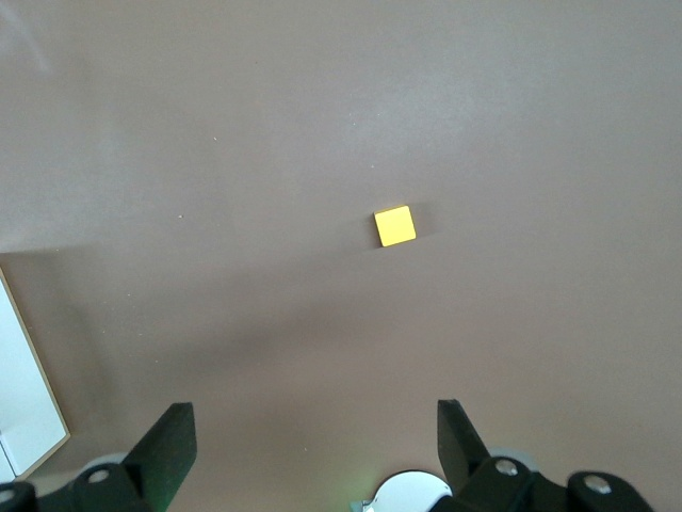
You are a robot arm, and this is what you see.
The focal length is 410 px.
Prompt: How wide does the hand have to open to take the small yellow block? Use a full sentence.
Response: The estimated width of the small yellow block is 2.1 in.

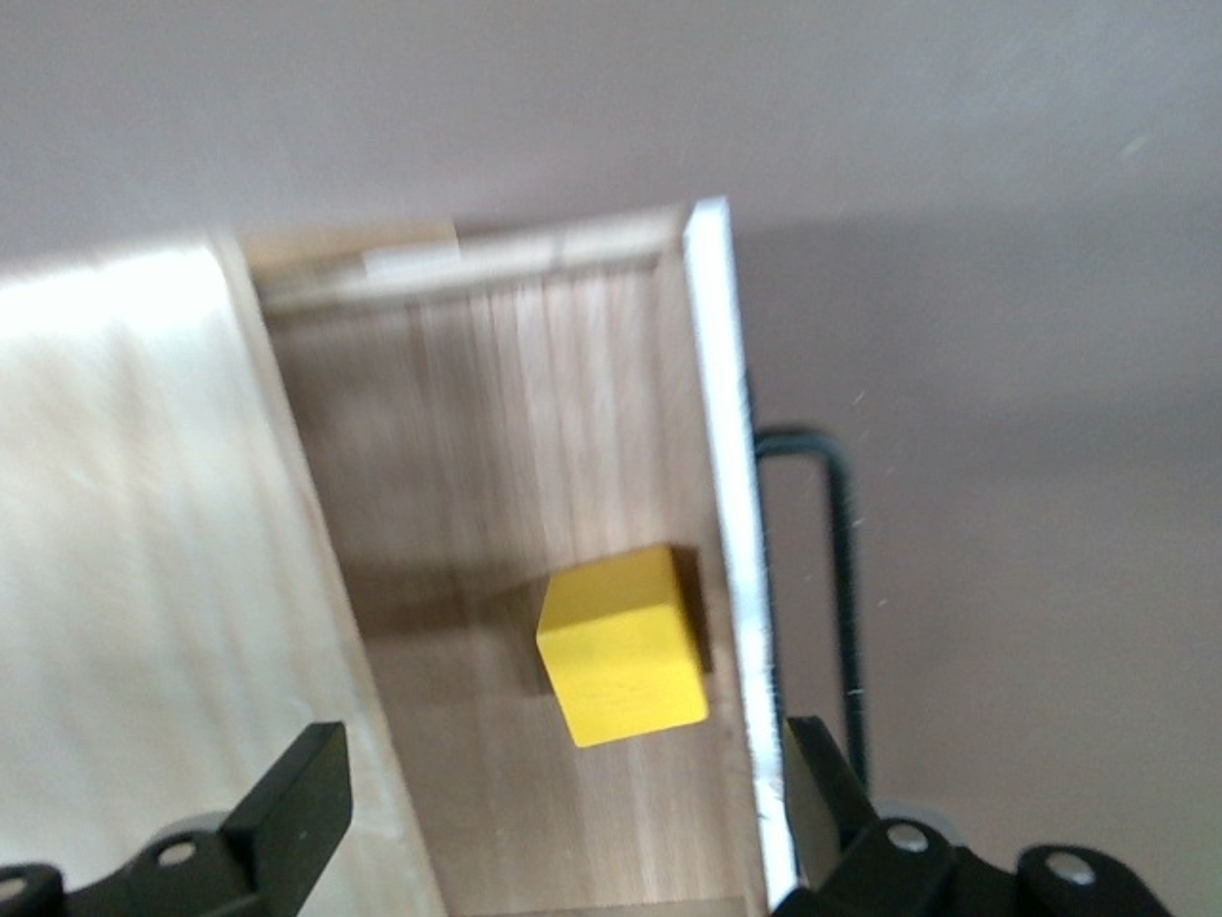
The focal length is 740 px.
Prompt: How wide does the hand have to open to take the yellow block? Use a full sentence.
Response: The estimated width of the yellow block is 2.0 in.

